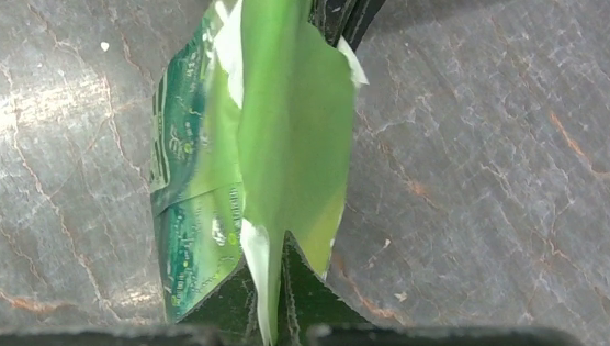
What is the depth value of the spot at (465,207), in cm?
44.1
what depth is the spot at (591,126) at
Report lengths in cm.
49.2
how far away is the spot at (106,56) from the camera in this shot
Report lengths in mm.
378
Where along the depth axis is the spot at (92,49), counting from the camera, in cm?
37.6
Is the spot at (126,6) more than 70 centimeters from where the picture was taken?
no
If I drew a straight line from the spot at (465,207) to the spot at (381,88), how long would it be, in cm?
13.4
